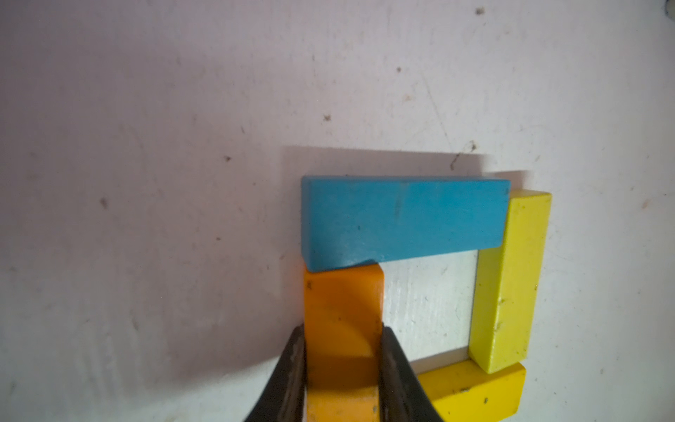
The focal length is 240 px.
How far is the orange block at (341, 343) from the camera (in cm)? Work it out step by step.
Actual size ≈ 2.6 cm
Opposite edges: (306, 343), (379, 343)
Size in pixels = 379 - 306 = 73 px
Depth = focal length · actual size / size in pixels = 240 · 2.6 / 73 = 8.5 cm
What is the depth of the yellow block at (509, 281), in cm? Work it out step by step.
Actual size ≈ 3.1 cm
Opposite edges: (476, 276), (537, 286)
Size in pixels = √((537 - 476)² + (286 - 276)²) = 62 px
Depth = focal length · actual size / size in pixels = 240 · 3.1 / 62 = 12.0 cm
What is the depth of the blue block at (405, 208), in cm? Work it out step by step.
Actual size ≈ 2.8 cm
Opposite edges: (405, 177), (405, 258)
Size in pixels = 258 - 177 = 81 px
Depth = focal length · actual size / size in pixels = 240 · 2.8 / 81 = 8.3 cm
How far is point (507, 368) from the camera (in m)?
0.130
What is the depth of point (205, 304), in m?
0.082
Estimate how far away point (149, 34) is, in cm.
6.4
